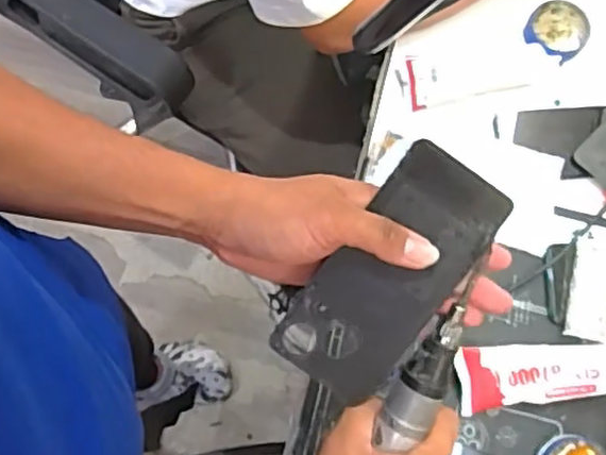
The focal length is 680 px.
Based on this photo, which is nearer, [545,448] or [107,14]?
[545,448]

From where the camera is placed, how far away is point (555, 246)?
0.63m

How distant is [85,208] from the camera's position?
406 mm

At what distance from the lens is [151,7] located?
85.9 centimetres

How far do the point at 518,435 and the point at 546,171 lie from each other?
24.2 centimetres

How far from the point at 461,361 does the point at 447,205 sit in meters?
0.22

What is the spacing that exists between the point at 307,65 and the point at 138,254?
0.66 m

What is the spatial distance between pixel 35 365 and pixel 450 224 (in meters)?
0.24

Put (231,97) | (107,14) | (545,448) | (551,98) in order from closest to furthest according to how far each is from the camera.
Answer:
(545,448)
(551,98)
(107,14)
(231,97)

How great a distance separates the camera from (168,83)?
783 millimetres

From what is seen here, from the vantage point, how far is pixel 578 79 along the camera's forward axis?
681 millimetres

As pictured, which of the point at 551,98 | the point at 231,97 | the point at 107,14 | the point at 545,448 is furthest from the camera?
the point at 231,97

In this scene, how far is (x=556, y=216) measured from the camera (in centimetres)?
64.4

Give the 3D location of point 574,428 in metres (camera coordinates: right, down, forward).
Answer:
(0.228, 0.168, 0.594)

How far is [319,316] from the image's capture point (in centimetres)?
42.2

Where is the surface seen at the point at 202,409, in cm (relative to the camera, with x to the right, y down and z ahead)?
(-19.3, 34.4, 131.1)

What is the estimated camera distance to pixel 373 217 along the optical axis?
396 millimetres

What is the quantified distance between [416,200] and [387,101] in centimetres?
29.4

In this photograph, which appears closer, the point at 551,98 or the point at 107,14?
the point at 551,98

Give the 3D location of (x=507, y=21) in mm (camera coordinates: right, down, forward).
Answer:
(206, -209, 687)

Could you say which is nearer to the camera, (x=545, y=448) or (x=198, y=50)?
(x=545, y=448)

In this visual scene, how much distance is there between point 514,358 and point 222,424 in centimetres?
85.2

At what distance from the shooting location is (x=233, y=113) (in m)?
0.86
